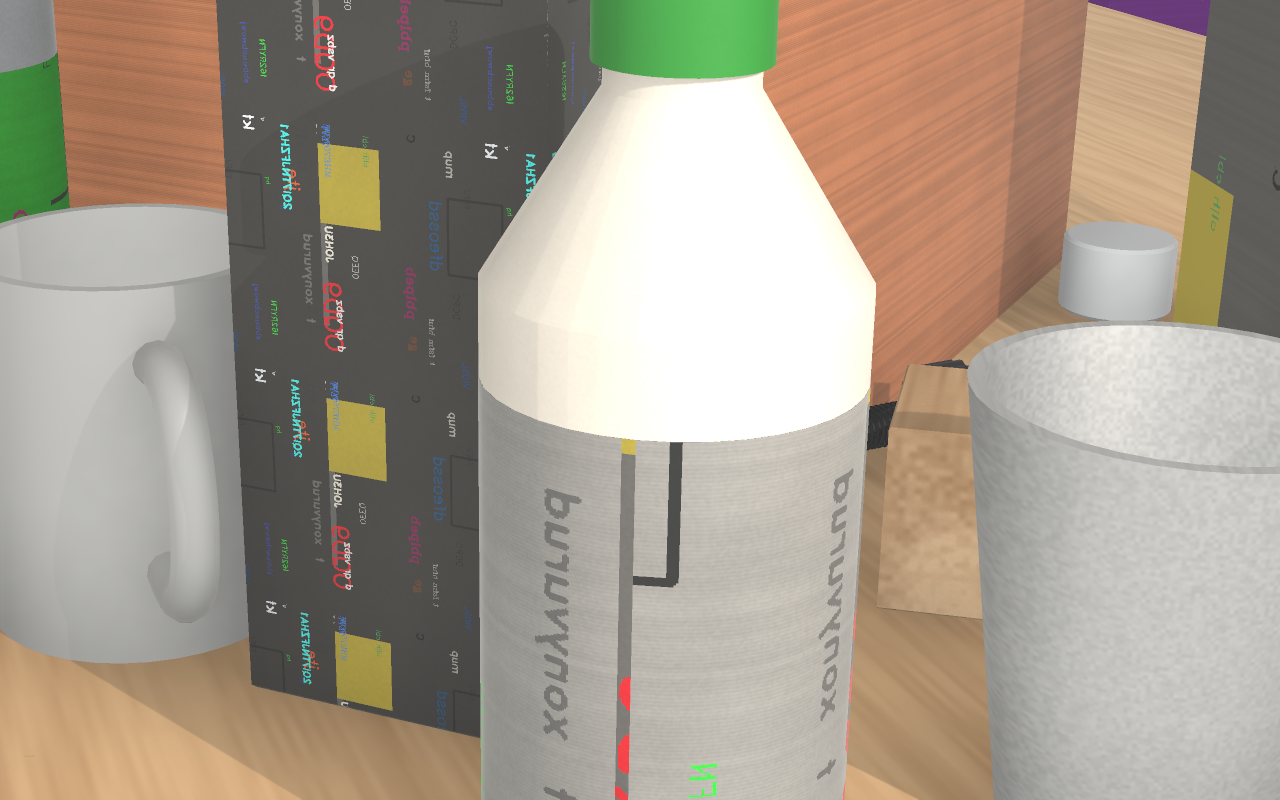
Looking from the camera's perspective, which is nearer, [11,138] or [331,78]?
[331,78]

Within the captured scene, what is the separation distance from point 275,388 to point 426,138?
0.065 m

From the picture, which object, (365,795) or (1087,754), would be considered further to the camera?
(365,795)

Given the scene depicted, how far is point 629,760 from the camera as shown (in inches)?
13.27

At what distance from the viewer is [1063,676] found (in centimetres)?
36.3

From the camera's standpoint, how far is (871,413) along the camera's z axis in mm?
551

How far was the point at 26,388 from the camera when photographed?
43.1cm

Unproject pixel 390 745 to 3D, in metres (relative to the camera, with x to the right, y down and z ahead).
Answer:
(-0.051, 0.071, 0.420)

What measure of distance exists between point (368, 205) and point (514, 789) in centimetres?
11.5

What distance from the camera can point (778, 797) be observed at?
346mm

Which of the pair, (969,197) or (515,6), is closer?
(515,6)

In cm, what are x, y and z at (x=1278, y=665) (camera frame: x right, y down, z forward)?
(11.0, 4.6, 35.3)

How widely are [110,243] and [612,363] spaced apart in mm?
210

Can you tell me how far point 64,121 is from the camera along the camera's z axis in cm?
56.3

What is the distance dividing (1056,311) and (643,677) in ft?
1.323

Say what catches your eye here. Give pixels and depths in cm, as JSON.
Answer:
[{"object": "cylinder", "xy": [1117, 271], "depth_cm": 68.3}]

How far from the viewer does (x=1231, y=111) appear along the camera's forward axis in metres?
0.579

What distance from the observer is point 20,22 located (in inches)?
18.94
